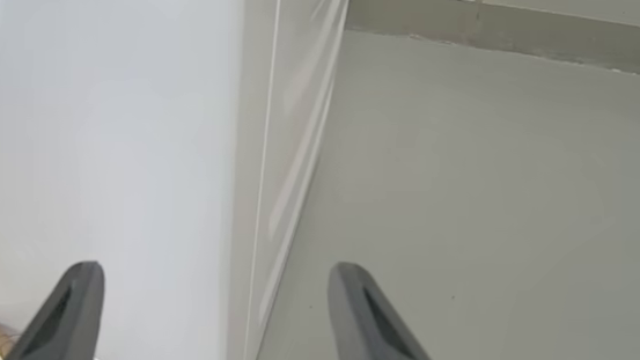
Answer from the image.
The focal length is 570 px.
- does the camera sit more than 50 cm from the spot at 260,66
(yes/no)
- No.
- Need the closer of the spot at 337,186 and the spot at 488,30 to the camera. Answer in a sentence.
- The spot at 337,186 is in front.
- What's the range from the camera to the spot at 391,252? I need it in cm. Tell me briefly.
- Roughly 62.6 cm from the viewpoint.
- From the viewpoint of this shot, is the spot at 624,310 under 50 cm away? (yes/no)
- No.
- What is the depth value of the spot at 296,294? I need it in cm. Answer in a sentence.
- It's roughly 55.6 cm from the lens.
